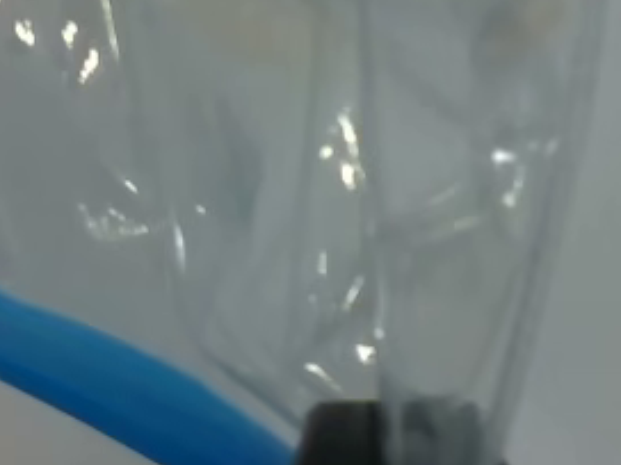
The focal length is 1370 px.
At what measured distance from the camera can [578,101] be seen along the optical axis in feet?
0.739

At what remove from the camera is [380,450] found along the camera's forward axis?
10.6 centimetres

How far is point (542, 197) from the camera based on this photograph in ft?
0.780

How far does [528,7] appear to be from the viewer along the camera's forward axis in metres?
0.226

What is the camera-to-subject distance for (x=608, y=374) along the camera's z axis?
24.0 centimetres

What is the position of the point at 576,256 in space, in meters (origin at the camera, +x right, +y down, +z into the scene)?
(0.046, 0.004, 0.237)

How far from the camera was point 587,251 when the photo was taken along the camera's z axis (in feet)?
0.769

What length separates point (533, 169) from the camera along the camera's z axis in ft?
0.778

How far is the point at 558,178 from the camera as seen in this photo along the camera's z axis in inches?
9.21
